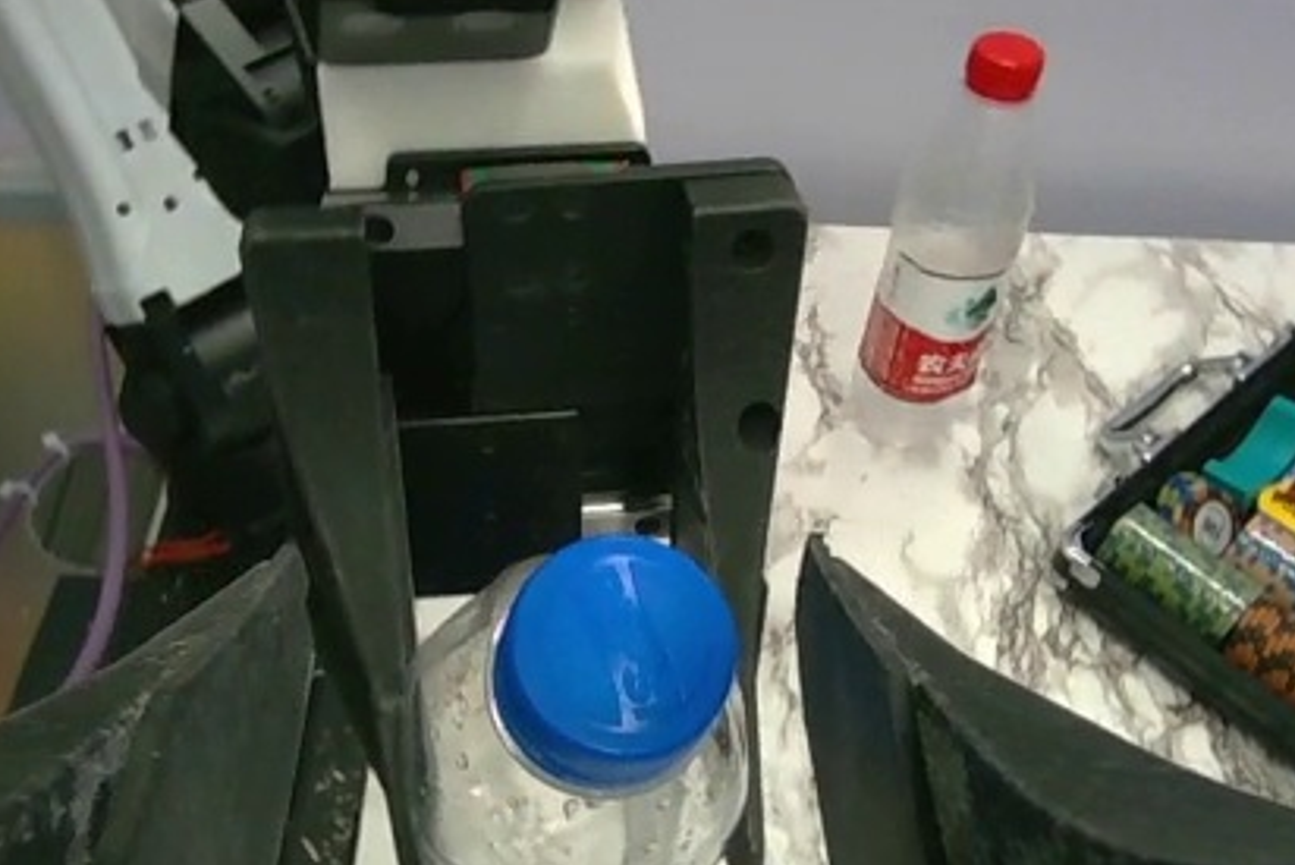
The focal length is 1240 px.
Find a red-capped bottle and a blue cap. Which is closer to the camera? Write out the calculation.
Red-capped bottle: pixel (966, 199), depth ≈ 55.1 cm
Blue cap: pixel (617, 652), depth ≈ 15.1 cm
Comparison: 15.1 < 55.1
Answer: blue cap
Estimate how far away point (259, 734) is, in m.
0.13
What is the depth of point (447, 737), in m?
0.19
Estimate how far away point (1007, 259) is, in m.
0.57
